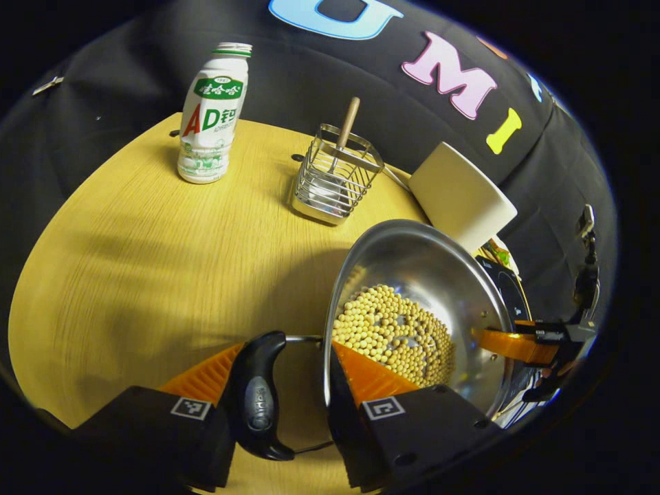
the surface at (466, 315) camera depth (mm): 246
range the surface at (431, 159) to the surface at (293, 190) (mm): 362
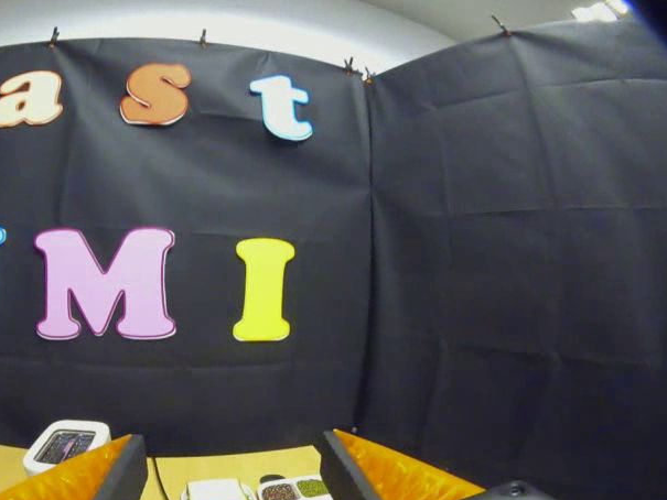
the surface at (120, 490) camera depth (mm): 75
range the surface at (120, 490) to the surface at (174, 162) (mm): 969
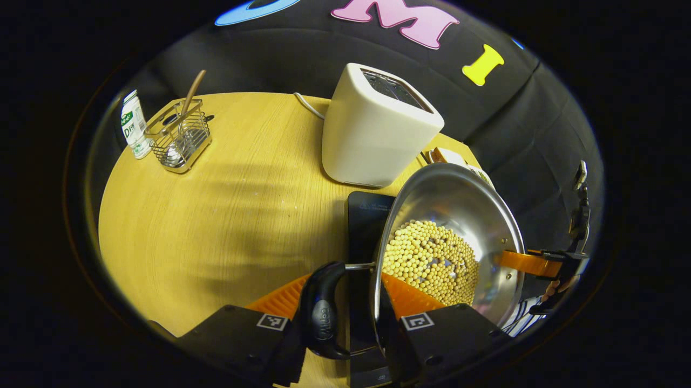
the surface at (202, 205) camera depth (mm): 182
range the surface at (295, 253) to the surface at (320, 295) (mm): 120
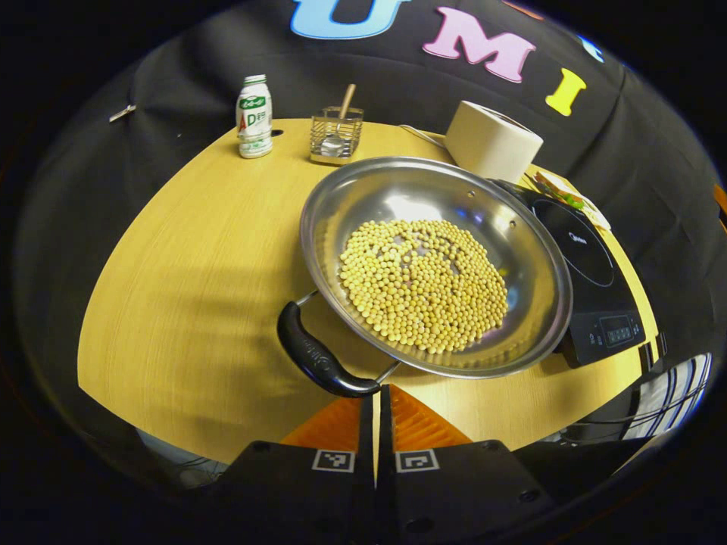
the surface at (338, 425) camera depth (mm): 89
range the surface at (170, 253) to the surface at (292, 377) (mm): 227
